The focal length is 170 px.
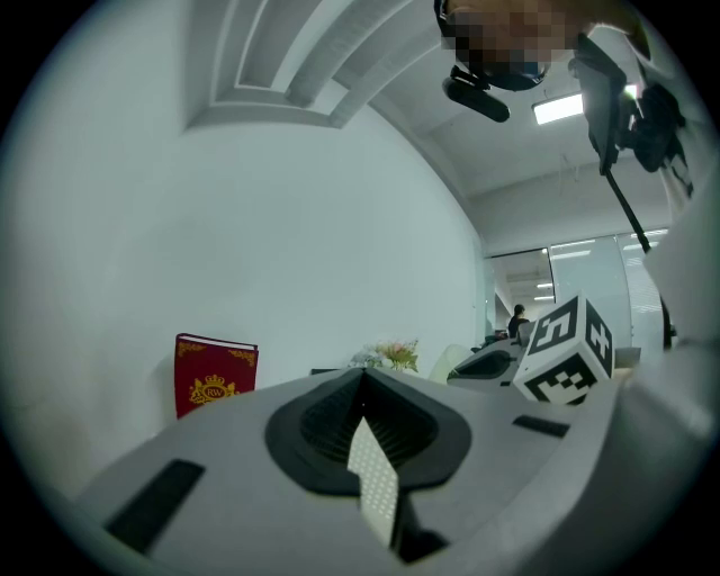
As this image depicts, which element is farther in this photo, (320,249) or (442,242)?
(442,242)

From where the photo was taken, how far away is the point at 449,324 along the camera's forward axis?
1.147 meters

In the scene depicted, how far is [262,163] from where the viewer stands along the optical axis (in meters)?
0.429

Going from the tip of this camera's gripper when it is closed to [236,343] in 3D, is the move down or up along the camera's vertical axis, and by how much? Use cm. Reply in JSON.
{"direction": "down", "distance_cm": 7.2}

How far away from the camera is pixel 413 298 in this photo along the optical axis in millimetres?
864

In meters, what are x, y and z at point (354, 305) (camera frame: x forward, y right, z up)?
(0.620, -0.021, -0.072)

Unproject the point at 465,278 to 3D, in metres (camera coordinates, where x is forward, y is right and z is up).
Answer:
(1.467, 0.997, 0.072)

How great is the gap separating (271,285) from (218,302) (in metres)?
0.146

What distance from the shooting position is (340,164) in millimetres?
628

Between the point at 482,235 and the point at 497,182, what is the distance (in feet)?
3.065

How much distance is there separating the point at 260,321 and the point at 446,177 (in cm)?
268.2

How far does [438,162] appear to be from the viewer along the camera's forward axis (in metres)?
1.824

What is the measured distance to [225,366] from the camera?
0.866 ft

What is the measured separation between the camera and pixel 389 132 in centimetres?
92.5

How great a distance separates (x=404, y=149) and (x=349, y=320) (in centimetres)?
124.2

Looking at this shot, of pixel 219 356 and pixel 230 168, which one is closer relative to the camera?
pixel 219 356

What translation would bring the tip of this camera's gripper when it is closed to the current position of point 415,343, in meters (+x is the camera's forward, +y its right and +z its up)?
(0.498, 0.201, -0.167)

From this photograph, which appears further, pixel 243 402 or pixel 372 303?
pixel 372 303

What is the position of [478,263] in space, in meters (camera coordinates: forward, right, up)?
(1.912, 1.516, 0.285)

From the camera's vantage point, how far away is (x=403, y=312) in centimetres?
79.9

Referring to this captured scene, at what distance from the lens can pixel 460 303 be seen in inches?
52.37

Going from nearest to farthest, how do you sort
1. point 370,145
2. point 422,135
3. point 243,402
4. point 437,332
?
point 243,402 < point 370,145 < point 437,332 < point 422,135

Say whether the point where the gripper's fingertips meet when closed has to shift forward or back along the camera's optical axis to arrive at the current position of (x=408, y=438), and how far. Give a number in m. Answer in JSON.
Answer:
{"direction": "back", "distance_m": 0.046}

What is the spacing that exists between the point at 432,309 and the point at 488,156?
2.435 m

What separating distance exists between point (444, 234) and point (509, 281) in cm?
377.0

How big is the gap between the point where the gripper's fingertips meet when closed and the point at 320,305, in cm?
44.4

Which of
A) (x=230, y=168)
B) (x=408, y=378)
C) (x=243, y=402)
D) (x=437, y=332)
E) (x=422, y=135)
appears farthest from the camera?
(x=422, y=135)
